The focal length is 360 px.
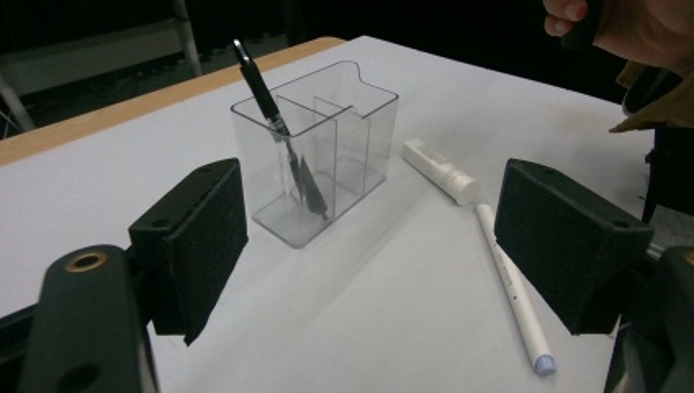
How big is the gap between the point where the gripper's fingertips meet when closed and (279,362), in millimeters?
144

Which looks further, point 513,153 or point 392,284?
point 513,153

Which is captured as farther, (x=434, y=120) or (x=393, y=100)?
(x=434, y=120)

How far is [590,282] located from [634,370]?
0.057 feet

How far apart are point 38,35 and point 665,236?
2221 mm

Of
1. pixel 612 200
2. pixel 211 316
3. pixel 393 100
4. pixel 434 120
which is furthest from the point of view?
pixel 434 120

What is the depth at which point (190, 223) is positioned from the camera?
0.237ft

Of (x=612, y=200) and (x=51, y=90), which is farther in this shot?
(x=51, y=90)

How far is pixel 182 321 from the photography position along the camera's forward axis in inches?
2.86

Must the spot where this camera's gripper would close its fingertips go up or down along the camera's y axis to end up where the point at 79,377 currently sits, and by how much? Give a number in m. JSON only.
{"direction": "down", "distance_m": 0.016}

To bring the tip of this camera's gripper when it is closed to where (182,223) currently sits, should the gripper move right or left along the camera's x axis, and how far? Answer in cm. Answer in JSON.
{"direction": "left", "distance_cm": 4.3}

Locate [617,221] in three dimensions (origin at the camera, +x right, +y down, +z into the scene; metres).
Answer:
(0.057, 0.005, 0.073)

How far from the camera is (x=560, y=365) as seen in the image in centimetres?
21.3

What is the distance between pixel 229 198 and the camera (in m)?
0.09

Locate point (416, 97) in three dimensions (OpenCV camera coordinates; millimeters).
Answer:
(100, -138, 496)

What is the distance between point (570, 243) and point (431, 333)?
0.17 meters

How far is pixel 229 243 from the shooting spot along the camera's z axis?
93 mm

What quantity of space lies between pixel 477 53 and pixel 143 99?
74.8cm

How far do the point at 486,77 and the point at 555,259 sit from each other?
0.54 metres

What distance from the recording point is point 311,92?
29.5cm

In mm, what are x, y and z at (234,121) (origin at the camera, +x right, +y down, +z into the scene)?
(-75, -50, 240)

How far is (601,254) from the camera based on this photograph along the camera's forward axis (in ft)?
0.24

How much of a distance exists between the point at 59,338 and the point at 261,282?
0.21m

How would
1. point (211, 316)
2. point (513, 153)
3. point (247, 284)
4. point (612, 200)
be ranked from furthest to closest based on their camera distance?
1. point (513, 153)
2. point (612, 200)
3. point (247, 284)
4. point (211, 316)

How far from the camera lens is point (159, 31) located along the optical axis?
162.0 centimetres

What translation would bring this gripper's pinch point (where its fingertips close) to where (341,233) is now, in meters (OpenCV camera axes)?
(-0.014, 0.024, 0.180)

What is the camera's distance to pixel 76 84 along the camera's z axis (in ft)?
5.89
